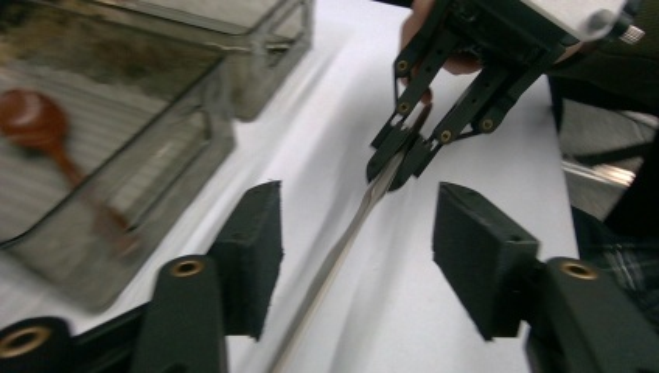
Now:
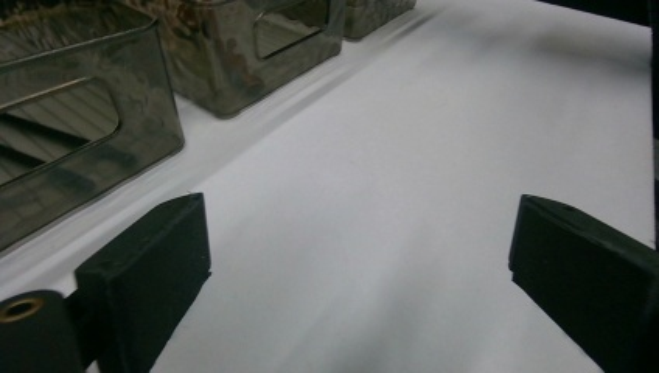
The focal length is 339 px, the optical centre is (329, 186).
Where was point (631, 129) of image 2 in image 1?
[549, 186]
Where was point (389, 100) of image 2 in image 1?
[305, 212]
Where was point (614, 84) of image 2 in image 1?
[524, 122]
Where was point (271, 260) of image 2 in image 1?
out of view
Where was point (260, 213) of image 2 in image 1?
out of view
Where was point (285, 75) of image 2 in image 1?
[171, 217]
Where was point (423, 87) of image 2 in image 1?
[340, 180]
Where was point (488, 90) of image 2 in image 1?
hidden
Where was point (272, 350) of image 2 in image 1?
out of view
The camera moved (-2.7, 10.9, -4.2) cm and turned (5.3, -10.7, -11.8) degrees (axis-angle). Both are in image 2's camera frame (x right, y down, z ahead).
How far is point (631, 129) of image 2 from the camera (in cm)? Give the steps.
In image 1: (549, 186)
Lens distortion: small
Without the rotation = (549, 186) rotated by (-5.3, 10.7, 11.8) degrees = (646, 280)
Disparity in y = 280 - 129 = 151 px
Pixels from centre = 280 - 186 = 94 px
Depth = (focal length × move down - pixels from centre × move ahead) / disparity = (339 × 10.9 - 94 × (-4.2)) / 151 = (3695.1 - (-394.8)) / 151 = 4089.9 / 151 = 27.1 cm
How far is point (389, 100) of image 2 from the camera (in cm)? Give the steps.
In image 1: (305, 212)
Lens distortion: small
Without the rotation = (305, 212) rotated by (-5.3, 10.7, 11.8) degrees = (360, 245)
Disparity in y = 245 - 100 = 145 px
Pixels from centre = 245 - 186 = 59 px
Depth = (focal length × move down - pixels from centre × move ahead) / disparity = (339 × 10.9 - 59 × (-4.2)) / 145 = (3695.1 - (-247.8)) / 145 = 3942.9 / 145 = 27.2 cm
